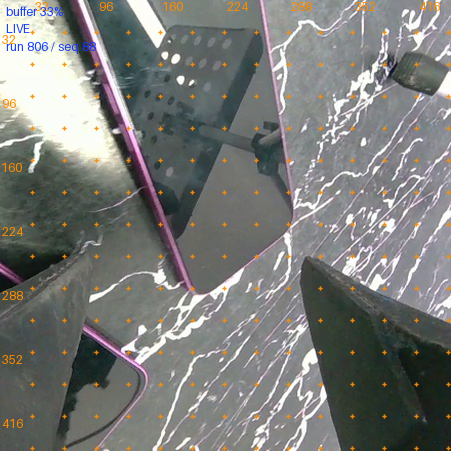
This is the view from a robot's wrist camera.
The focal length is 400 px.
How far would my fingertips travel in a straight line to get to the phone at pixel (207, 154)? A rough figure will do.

Roughly 2 inches.

